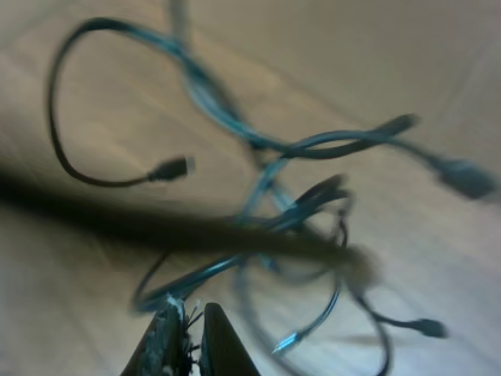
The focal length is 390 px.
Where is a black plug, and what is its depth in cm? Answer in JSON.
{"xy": [172, 169], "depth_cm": 55.5}
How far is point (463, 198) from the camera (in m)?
0.463
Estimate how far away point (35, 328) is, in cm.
46.8
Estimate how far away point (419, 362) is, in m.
0.383
